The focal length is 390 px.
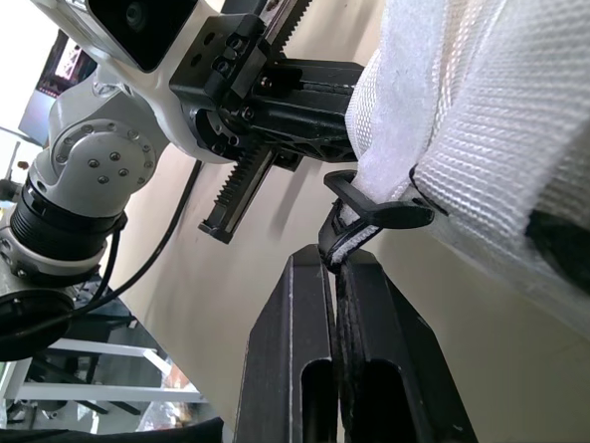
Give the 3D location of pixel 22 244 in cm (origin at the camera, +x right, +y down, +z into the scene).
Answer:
(-16.0, 1.4, 22.7)

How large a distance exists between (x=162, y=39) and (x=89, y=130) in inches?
3.23

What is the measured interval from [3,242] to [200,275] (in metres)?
0.118

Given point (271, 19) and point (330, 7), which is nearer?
point (271, 19)

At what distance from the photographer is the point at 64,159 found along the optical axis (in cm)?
19.6

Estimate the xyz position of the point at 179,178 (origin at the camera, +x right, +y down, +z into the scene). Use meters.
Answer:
(-0.101, -0.037, 0.342)

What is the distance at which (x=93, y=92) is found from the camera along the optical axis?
0.198 meters

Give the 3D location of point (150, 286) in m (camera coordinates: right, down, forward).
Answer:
(-0.122, 0.055, 0.329)

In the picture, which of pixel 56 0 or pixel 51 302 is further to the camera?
pixel 51 302

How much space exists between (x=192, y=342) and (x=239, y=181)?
5.43 inches

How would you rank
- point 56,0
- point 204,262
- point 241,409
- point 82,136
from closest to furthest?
point 241,409, point 56,0, point 82,136, point 204,262

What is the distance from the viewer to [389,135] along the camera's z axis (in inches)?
3.08

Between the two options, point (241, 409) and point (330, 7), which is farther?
point (330, 7)

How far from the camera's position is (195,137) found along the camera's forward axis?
0.162 metres

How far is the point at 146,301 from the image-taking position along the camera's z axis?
32.7cm

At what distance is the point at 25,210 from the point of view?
0.721 ft

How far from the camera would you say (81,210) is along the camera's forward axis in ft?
0.711

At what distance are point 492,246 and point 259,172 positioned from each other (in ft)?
0.367

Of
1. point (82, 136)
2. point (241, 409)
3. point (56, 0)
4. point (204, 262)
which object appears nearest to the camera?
point (241, 409)

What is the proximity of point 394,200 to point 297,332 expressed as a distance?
0.030m

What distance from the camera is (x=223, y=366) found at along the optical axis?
0.699 feet

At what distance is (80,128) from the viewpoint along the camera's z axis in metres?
0.190

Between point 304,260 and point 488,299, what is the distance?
0.065 m
